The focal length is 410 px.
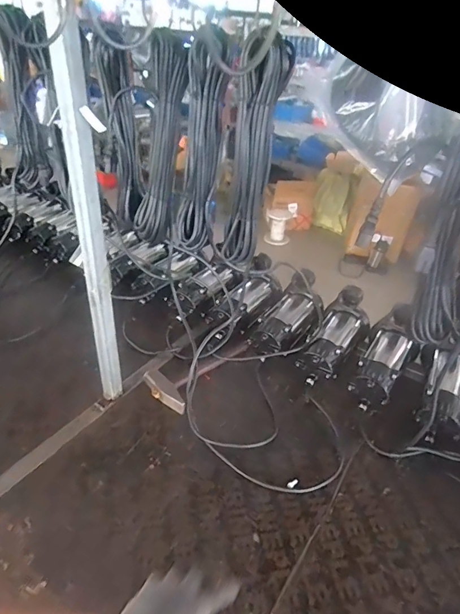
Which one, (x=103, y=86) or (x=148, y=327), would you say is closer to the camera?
(x=103, y=86)

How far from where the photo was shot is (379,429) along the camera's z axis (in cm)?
85.8

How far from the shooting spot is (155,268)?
1.20 meters

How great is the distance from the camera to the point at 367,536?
0.68 meters

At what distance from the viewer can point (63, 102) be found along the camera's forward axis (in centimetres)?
56.7

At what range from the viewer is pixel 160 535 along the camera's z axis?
2.154 feet

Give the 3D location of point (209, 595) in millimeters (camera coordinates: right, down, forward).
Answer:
(-25, 361, 515)

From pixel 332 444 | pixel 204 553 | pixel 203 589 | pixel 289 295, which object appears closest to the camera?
pixel 203 589

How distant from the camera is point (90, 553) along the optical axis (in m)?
0.63

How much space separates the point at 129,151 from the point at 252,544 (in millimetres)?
723

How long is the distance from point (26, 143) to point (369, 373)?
35.94 inches

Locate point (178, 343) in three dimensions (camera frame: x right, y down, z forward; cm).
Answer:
(-13.0, 9.2, 103.8)

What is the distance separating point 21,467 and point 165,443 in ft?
0.84

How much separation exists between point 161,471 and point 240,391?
9.92 inches

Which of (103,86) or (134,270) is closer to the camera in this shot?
(103,86)

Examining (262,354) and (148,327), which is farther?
(148,327)

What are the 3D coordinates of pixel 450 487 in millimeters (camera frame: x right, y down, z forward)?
(405, 331, 758)

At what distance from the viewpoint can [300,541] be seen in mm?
667

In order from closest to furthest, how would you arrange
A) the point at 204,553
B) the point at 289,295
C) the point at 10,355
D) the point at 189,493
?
the point at 204,553, the point at 189,493, the point at 10,355, the point at 289,295

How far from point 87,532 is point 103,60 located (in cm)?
77.9

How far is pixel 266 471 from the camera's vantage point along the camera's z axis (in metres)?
0.76

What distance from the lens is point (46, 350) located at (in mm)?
955

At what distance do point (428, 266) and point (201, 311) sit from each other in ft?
2.21
